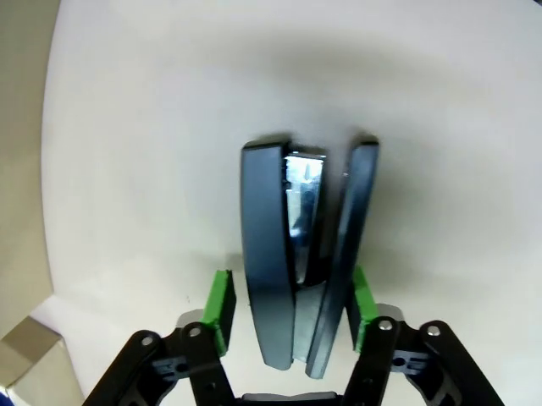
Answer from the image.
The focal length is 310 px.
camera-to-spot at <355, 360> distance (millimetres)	174
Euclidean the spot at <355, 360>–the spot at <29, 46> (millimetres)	280
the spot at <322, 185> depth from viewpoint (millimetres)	139
